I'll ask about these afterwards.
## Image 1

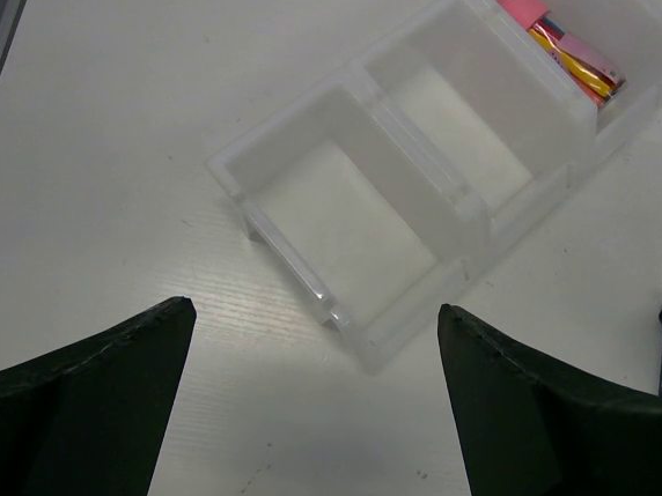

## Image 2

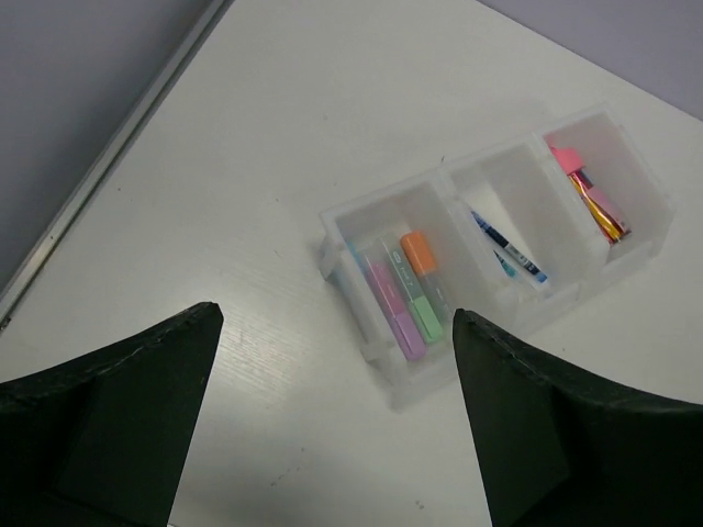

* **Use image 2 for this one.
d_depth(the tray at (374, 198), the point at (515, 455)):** 0.287 m
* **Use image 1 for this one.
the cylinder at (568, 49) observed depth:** 0.389 m
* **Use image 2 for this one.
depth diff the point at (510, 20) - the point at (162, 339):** 0.482 m
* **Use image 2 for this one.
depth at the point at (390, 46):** 0.528 m
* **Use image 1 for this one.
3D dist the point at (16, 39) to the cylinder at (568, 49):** 0.467 m
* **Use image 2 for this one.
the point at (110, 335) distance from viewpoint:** 0.373 m
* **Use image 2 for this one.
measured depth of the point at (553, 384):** 0.080 m
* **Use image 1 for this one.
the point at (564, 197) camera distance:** 0.403 m
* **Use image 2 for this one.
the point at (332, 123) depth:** 0.478 m
